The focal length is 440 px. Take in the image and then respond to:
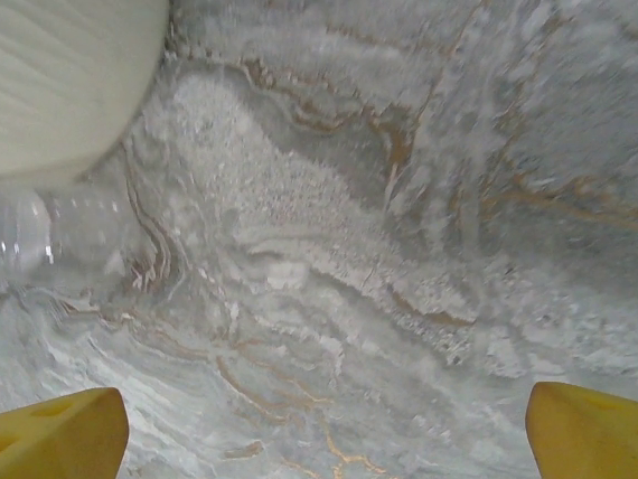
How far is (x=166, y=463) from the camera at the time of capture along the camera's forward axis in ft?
0.796

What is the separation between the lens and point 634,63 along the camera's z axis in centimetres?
16.5

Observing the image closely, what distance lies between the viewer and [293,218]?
0.745 ft

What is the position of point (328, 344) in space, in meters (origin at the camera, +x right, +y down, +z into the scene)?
(0.005, 0.050, 0.208)

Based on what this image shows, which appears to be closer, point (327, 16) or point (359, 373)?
point (359, 373)

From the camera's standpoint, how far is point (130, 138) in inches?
11.70

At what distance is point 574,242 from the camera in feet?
0.544

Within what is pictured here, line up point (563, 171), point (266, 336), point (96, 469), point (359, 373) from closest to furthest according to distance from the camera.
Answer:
point (96, 469), point (563, 171), point (359, 373), point (266, 336)

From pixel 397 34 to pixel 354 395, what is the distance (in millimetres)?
174

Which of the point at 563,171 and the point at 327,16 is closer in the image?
the point at 563,171

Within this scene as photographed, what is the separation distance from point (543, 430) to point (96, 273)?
0.284 meters

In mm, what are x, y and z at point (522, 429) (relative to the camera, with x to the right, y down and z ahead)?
(78, 73, 165)

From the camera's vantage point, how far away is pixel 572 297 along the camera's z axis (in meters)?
0.164

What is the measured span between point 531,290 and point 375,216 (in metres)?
0.074

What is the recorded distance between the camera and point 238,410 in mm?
225

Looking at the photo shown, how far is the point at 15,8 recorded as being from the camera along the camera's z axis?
0.210m

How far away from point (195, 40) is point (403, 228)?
0.621 ft
